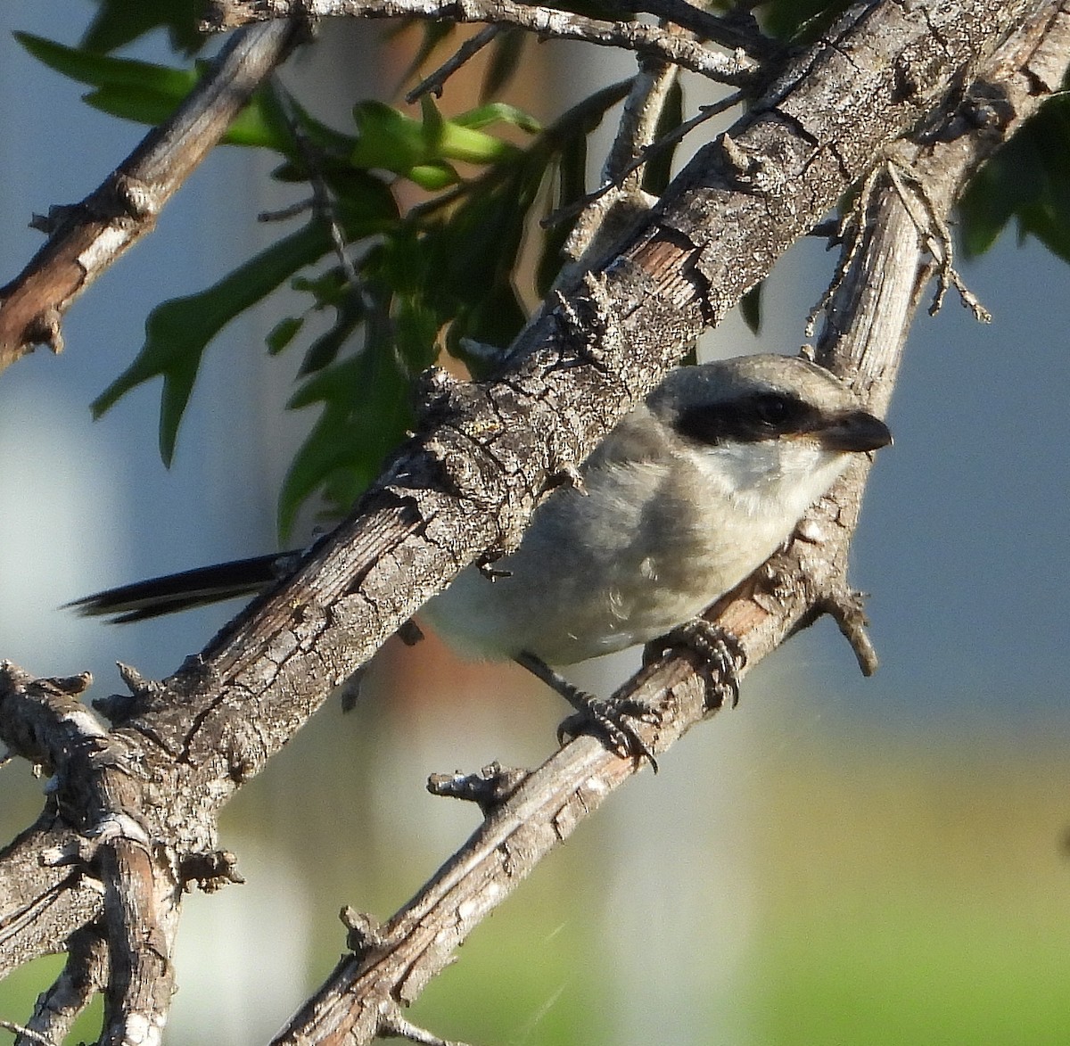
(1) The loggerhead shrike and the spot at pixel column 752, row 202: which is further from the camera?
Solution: The loggerhead shrike
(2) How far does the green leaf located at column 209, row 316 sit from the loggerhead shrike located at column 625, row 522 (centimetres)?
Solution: 13.8 cm
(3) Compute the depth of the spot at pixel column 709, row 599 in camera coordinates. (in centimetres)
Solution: 53.4 cm
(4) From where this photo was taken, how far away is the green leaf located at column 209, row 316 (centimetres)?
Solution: 43.6 cm
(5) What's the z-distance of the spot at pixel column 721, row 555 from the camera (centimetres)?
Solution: 52.6 cm
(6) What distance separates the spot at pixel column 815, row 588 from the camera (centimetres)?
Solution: 49.1 cm
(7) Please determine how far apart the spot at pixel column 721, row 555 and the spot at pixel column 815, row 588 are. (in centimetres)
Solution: 4.0 cm
